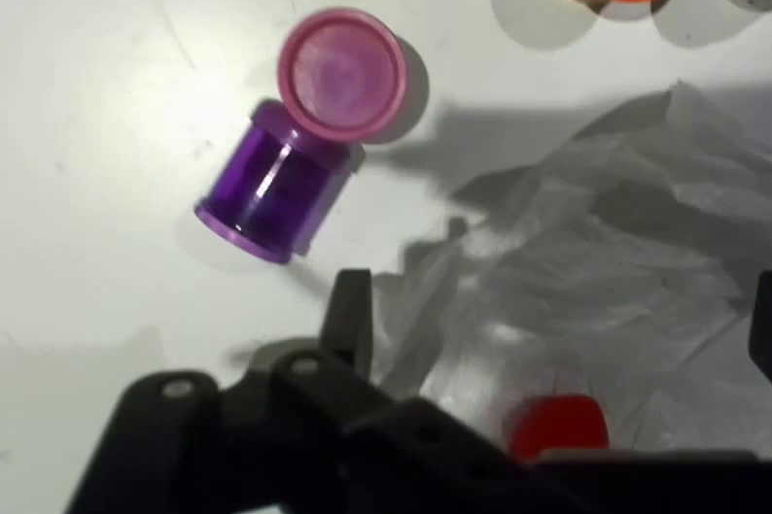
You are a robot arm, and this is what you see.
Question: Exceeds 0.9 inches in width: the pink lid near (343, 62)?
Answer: yes

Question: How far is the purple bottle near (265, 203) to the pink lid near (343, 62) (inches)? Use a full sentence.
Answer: The vector from the purple bottle near (265, 203) to the pink lid near (343, 62) has a length of 2.6 inches.

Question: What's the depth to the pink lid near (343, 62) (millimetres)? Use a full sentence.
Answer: The estimated depth of the pink lid near (343, 62) from the camera is 277 millimetres.

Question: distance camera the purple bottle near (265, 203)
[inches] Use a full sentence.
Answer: The purple bottle near (265, 203) has a depth from the camera of 11.6 inches.

